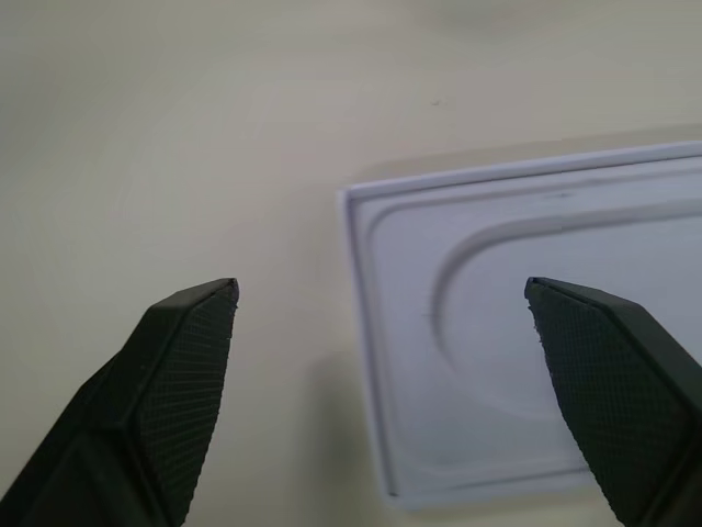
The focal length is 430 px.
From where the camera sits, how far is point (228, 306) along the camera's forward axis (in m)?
0.091

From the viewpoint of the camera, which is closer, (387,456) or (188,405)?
(188,405)

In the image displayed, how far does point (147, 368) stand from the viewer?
6.1 cm

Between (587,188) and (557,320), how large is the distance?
78 mm

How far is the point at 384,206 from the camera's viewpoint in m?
0.147

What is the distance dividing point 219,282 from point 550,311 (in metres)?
0.070

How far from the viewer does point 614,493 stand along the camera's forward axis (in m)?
0.068

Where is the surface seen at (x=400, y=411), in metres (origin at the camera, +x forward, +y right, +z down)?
(0.129, 0.016, 0.044)

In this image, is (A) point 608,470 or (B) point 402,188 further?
(B) point 402,188

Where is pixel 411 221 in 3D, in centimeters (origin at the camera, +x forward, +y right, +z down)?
(14.5, 2.2, -1.4)

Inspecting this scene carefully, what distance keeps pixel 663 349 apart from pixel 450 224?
8.5cm

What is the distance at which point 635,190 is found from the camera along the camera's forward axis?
143mm

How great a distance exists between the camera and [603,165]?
144 millimetres

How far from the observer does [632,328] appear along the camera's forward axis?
68 mm

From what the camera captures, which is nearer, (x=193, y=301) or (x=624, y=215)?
(x=193, y=301)

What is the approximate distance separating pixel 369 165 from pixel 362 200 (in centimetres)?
1.4

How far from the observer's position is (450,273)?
14.0cm

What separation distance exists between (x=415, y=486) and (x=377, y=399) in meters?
0.026

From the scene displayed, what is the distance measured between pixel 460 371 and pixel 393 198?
6.0 cm

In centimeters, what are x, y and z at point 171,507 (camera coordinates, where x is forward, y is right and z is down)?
(6.3, -2.5, 3.6)

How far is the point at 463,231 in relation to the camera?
0.469 ft
